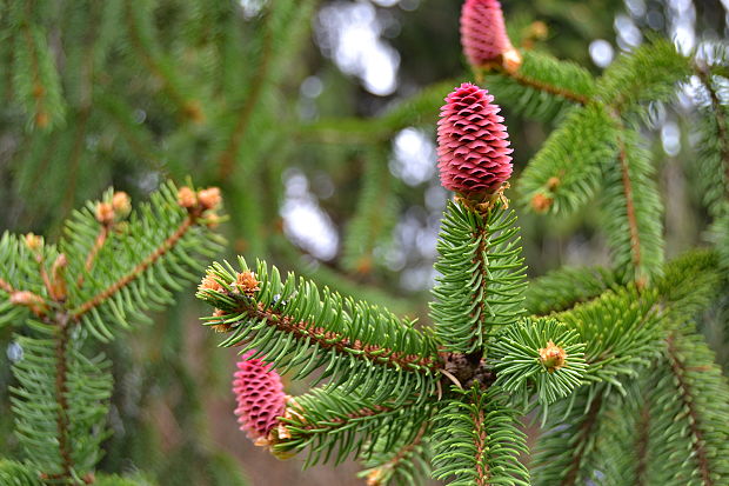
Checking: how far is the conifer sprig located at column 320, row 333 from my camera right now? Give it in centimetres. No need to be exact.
34 cm
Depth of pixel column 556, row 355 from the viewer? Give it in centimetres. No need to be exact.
32 cm
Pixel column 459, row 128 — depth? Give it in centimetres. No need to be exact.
33 cm
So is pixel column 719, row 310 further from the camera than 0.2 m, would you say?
yes
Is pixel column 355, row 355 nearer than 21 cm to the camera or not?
no
